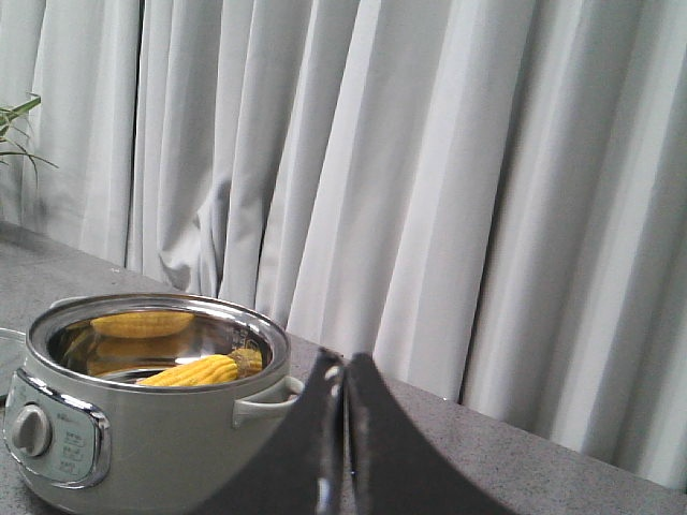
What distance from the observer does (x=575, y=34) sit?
2.227 feet

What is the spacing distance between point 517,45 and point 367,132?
0.816 feet

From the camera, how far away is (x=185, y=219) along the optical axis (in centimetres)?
110.7

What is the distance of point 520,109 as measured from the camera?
29.54 inches

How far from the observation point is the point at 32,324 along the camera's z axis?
1.534 feet

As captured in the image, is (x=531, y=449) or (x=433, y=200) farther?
(x=433, y=200)

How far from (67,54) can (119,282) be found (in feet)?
1.817

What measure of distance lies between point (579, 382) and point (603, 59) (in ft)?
1.419

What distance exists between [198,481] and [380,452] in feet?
1.333

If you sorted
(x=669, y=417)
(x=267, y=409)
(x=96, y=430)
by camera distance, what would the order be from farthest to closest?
(x=669, y=417) → (x=267, y=409) → (x=96, y=430)

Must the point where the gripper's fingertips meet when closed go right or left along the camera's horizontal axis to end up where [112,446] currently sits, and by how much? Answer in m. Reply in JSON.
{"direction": "left", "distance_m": 0.178}

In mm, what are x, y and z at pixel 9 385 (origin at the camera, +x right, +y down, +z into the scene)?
(-399, 164, 624)

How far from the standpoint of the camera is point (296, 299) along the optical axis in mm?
943

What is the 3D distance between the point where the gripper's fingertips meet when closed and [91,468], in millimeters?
367

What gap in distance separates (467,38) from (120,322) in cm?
57.7

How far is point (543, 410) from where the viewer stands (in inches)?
30.84

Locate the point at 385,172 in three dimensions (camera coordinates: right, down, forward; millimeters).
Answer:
(62, -121, 855)

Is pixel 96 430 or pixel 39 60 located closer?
pixel 96 430

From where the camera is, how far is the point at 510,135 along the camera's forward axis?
0.763 m

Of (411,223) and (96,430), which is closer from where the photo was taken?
(96,430)

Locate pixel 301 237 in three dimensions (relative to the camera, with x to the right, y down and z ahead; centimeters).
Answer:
(-8.4, -1.6, 94.1)

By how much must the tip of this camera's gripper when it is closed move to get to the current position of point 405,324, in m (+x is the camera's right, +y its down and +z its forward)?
(0.090, 0.092, 0.714)

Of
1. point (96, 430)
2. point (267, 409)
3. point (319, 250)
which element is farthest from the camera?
point (319, 250)

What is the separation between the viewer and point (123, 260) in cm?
120.3

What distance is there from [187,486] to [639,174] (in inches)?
24.56

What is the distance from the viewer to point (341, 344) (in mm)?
904

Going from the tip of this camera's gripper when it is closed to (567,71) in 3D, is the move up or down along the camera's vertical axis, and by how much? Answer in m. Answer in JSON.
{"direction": "up", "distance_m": 0.259}
